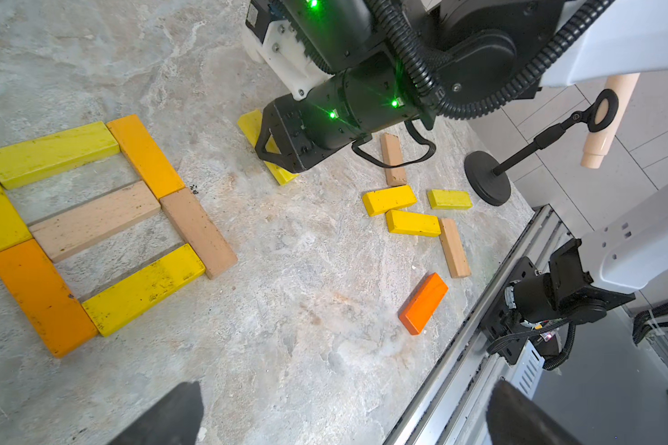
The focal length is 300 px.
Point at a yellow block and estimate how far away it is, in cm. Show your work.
Position in the image: (25, 162)
Edge pixels: (46, 135), (56, 174)
Size in pixels = √((56 − 46)² + (174 − 135)²) = 40 px
Actual size ≈ 3.4 cm
Depth = focal length × actual size / size in pixels = 300 × 3.4 / 40 = 25.5 cm
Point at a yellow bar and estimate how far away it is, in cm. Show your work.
Position in the image: (133, 295)
Edge pixels: (135, 272), (155, 304)
Size in pixels = √((155 − 135)² + (304 − 272)²) = 38 px
Actual size ≈ 3.1 cm
Depth = focal length × actual size / size in pixels = 300 × 3.1 / 38 = 24.5 cm
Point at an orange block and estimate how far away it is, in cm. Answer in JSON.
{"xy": [415, 316], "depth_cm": 37.9}
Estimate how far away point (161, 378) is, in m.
0.248
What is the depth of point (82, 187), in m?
0.277
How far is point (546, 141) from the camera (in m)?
0.516
